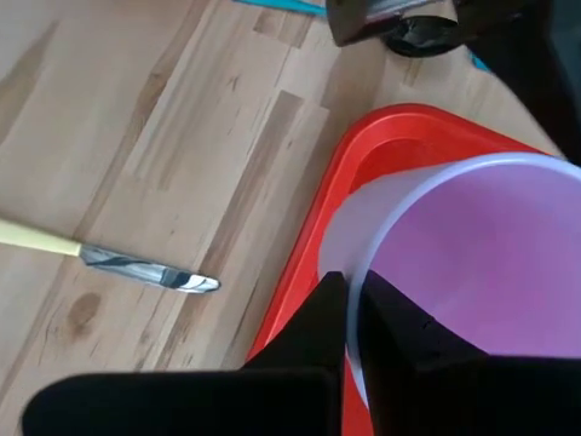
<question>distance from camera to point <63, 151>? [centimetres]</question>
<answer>~31.9cm.</answer>
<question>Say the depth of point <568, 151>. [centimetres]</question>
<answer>~15.0cm.</answer>
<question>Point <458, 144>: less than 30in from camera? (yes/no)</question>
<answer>Yes.</answer>
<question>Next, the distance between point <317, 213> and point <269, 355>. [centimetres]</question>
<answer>~23.2cm.</answer>
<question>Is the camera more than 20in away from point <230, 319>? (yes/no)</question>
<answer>No.</answer>
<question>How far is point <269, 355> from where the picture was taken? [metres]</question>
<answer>~0.062m.</answer>
